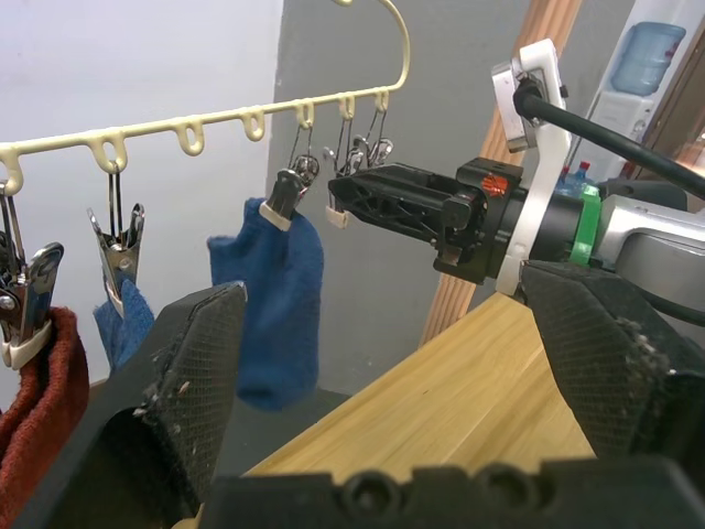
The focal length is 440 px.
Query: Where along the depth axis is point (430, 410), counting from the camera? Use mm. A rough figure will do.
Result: approximately 421 mm
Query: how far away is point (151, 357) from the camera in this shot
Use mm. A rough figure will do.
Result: approximately 68 mm
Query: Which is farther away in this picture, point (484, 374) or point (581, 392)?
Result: point (484, 374)
